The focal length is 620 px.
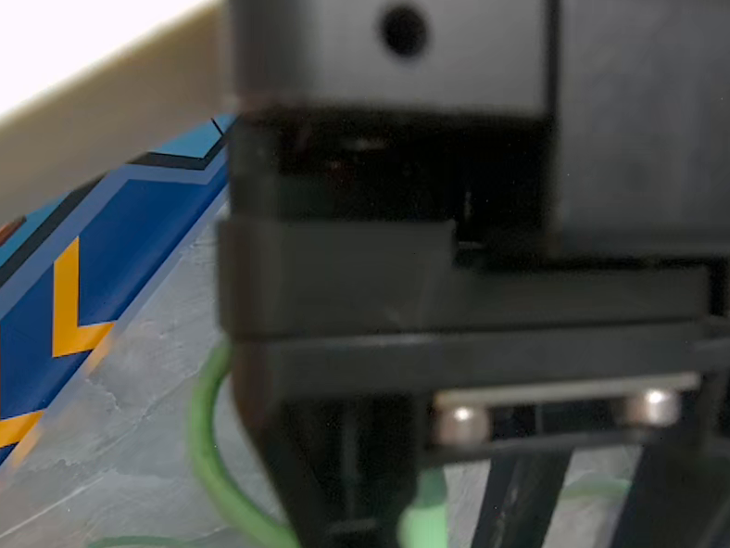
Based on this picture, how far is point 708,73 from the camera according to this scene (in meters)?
0.04

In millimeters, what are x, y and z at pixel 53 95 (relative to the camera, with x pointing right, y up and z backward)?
(-27, 15, -61)

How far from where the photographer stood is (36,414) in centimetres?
53.4

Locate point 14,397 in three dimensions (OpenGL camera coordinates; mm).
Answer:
(-261, -89, -519)

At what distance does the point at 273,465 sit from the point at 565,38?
0.131ft

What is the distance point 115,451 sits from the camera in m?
0.45

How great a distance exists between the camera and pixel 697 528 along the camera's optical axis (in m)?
0.07

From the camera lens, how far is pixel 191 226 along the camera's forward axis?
0.61m

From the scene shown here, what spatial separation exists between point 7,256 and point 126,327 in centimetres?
9.2

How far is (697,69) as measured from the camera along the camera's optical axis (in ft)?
0.15

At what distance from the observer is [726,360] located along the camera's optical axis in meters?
0.06

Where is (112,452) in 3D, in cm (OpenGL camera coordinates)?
(-16.6, -11.4, -45.0)

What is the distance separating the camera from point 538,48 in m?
0.04

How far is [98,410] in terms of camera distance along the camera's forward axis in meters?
0.48

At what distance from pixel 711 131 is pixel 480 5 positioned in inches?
0.79

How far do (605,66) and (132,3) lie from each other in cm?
4.2
